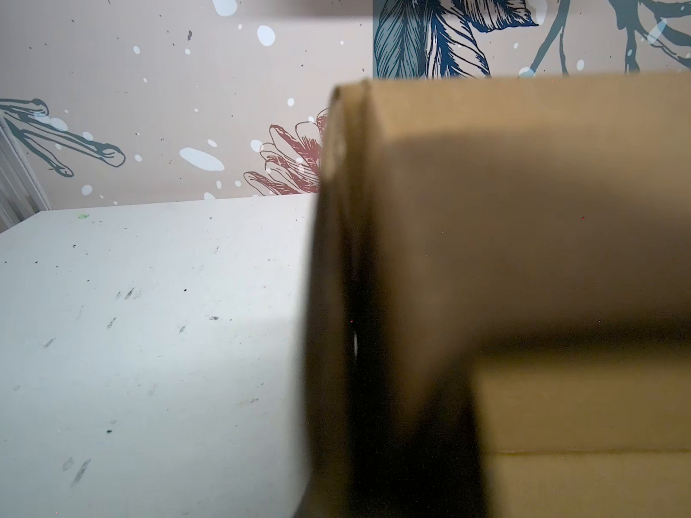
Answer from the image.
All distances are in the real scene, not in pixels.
Distance (the point at [15, 492], the point at [135, 183]): 17.1 in.
the point at [558, 61] camera range: 17.6 in.
the point at [51, 36] depth from viewpoint: 15.1 in.
deeper of the point at [89, 246] and the point at [184, 318]: The point at [89, 246].
the point at [154, 289] distance from lens: 11.2 in.
